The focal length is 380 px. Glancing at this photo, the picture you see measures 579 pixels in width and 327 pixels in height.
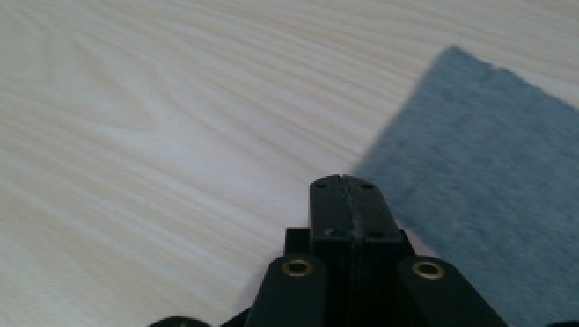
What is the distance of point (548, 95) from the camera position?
17.5 cm

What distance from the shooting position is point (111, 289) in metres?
0.13

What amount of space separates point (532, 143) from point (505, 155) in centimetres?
1.5

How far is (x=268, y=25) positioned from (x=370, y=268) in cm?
15.5

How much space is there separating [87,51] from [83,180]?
7.2 cm

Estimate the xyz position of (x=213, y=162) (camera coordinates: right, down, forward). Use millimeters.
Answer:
(-30, 0, 156)

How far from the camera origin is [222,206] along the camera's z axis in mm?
146

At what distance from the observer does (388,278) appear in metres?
0.08

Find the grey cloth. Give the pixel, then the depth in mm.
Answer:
[509,204], 146 mm

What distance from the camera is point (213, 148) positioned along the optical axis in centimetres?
16.0

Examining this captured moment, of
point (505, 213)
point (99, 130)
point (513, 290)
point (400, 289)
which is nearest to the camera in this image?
point (400, 289)

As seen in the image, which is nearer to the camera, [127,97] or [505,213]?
[505,213]

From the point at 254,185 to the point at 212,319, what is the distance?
0.05 m

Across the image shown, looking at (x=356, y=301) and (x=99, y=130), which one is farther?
(x=99, y=130)

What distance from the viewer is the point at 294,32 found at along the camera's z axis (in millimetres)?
196

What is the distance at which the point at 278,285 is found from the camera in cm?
6.6

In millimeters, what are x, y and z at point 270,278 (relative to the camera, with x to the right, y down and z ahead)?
(-3, 21, 69)

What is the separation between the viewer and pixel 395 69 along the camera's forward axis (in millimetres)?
183
